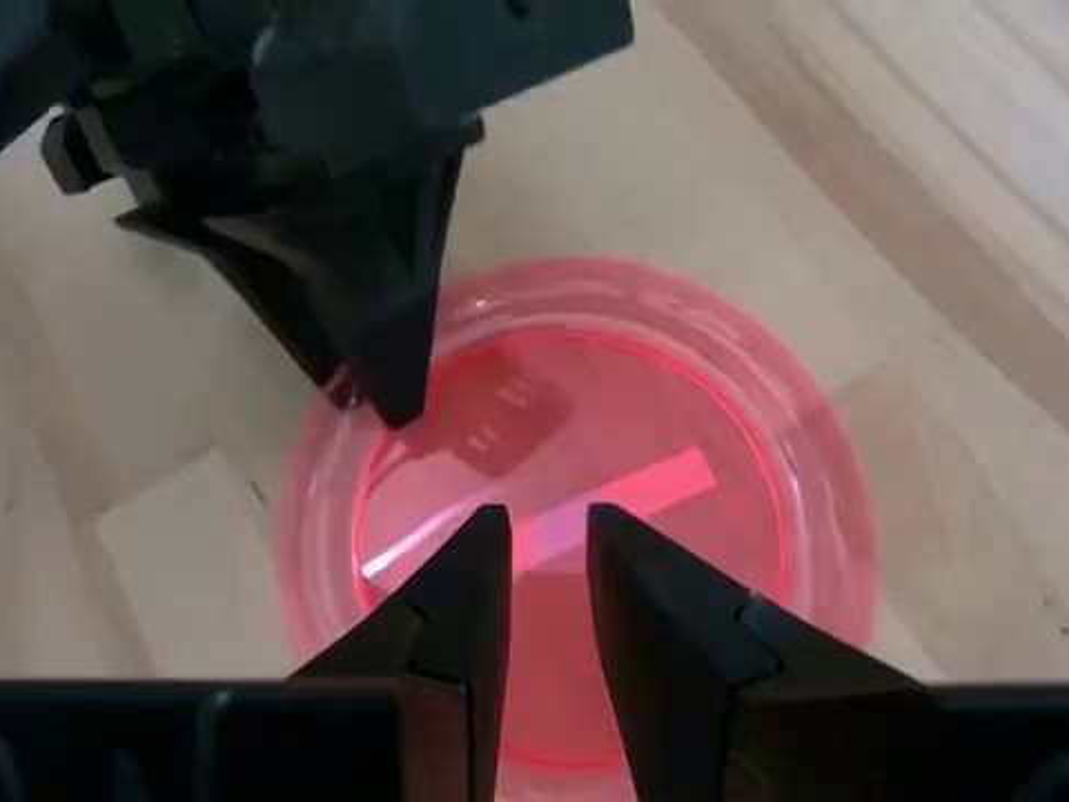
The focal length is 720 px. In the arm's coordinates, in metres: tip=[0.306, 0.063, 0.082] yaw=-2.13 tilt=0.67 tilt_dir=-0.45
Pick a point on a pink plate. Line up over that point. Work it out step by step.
Pink plate: at (675, 402)
Spot straight below the gripper: (562, 573)
Gap right in the image ≈ 0.034 m
Gap up in the image ≈ 0.049 m
Image right, in the arm's axes = (cos(yaw), sin(yaw)) = (cos(-2.13), sin(-2.13)) = (-0.531, -0.848)
Image up, in the arm's axes = (-sin(yaw), cos(yaw)) = (0.848, -0.531)
Move = gap right × image right + gap up × image up = 0.034 × (-0.531, -0.848) + 0.049 × (0.848, -0.531) = (0.023, -0.055) m
New position = tip + move = (0.306, 0.063) + (0.023, -0.055) = (0.329, 0.008) m
Distance to move = √(0.023² + (-0.055)²) = 0.060 m
Lined up already (within 0.02 m)? 0.060 ≥ 0.02, so no
